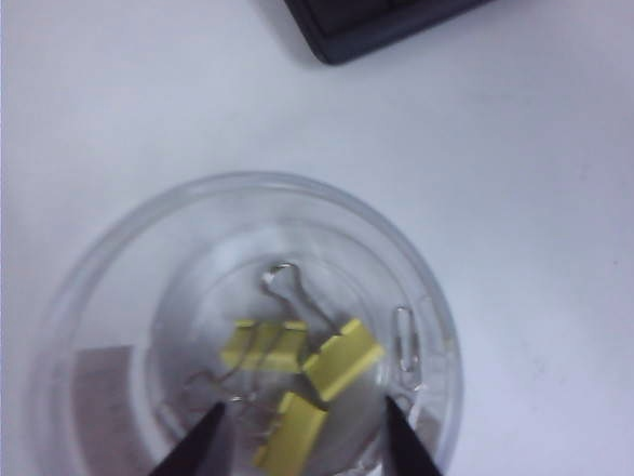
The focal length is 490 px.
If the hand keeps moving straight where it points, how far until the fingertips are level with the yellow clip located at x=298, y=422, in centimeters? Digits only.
4.5

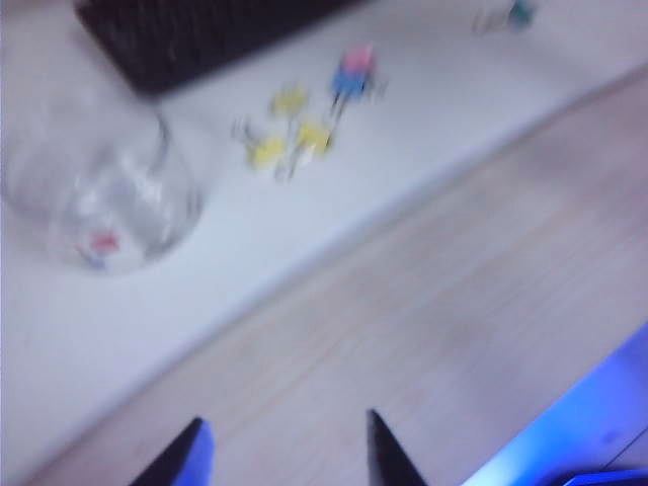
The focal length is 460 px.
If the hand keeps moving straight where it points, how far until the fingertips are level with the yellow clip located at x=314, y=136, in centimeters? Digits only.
26.8

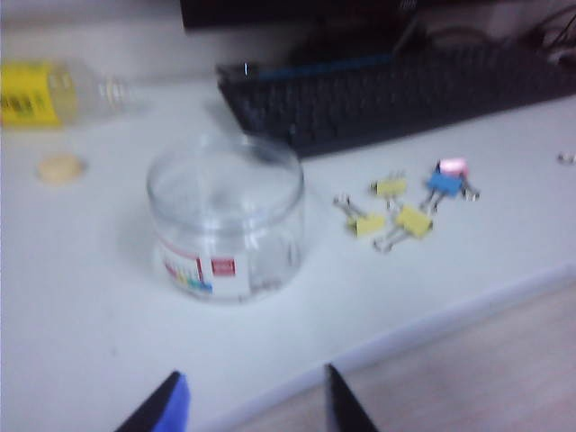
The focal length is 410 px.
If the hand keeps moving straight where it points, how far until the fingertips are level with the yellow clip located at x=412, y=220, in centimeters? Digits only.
21.3

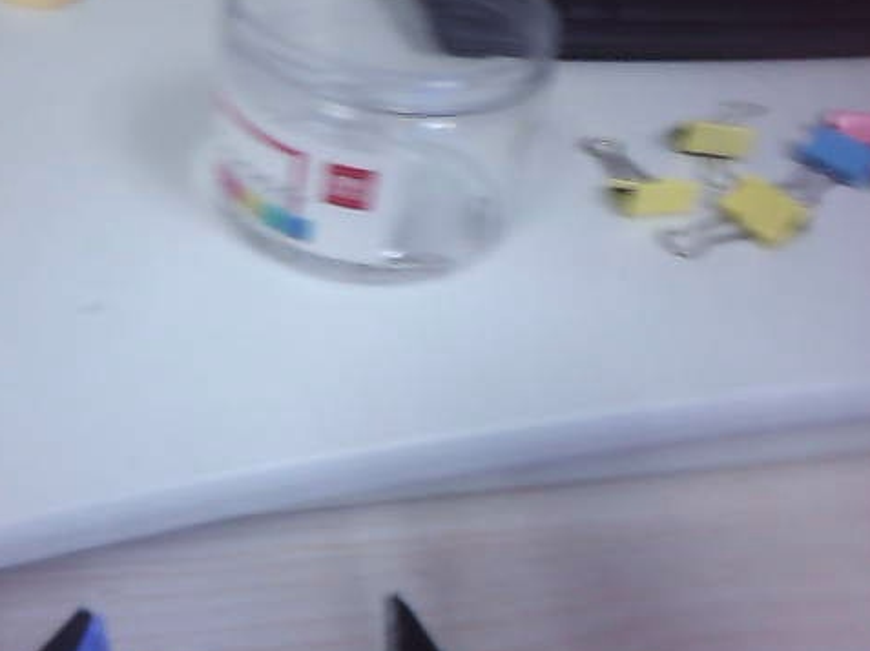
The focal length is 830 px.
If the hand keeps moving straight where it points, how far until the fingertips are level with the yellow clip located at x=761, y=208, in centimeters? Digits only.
20.3

